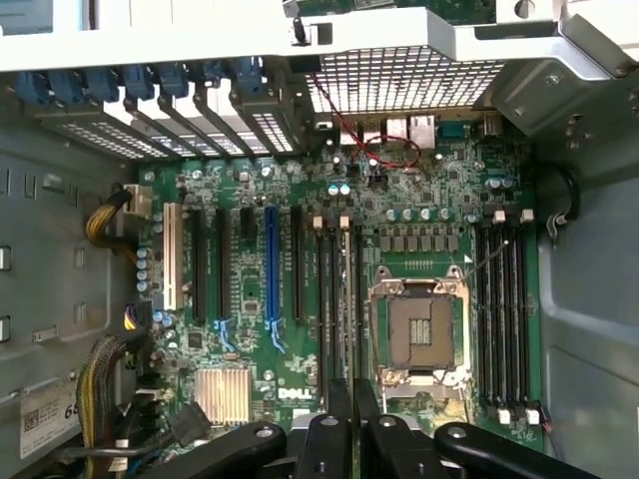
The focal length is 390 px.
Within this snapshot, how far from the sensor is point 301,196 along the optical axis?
32.2cm

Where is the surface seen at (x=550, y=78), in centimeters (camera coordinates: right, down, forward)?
(11.6, -8.3, 19.4)

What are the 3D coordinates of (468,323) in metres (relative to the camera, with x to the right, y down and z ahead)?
(0.117, 0.062, 0.305)

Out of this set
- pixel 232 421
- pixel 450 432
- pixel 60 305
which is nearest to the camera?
pixel 450 432

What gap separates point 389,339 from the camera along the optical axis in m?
0.310

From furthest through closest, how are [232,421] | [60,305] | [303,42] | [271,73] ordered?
[232,421] > [60,305] > [271,73] > [303,42]

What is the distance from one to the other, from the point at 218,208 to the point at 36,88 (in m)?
0.146

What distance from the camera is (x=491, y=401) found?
29.8cm

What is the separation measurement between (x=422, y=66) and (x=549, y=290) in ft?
0.639

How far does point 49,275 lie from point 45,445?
105 mm

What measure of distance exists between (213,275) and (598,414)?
282 mm

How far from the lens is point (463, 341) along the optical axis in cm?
30.5

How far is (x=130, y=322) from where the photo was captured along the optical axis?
0.960 ft

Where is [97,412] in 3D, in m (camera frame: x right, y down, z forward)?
(-0.140, 0.107, 0.247)

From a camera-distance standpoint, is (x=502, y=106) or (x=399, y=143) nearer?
(x=502, y=106)

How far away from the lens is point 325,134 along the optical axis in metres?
0.313

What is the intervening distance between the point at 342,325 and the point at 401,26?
216 millimetres

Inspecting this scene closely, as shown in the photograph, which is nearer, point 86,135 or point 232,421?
point 86,135

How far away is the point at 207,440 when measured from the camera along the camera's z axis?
32.0 centimetres

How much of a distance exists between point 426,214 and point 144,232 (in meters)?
0.233

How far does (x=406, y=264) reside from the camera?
12.28 inches

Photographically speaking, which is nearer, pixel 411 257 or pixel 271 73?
pixel 271 73

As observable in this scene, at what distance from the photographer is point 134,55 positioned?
176 mm
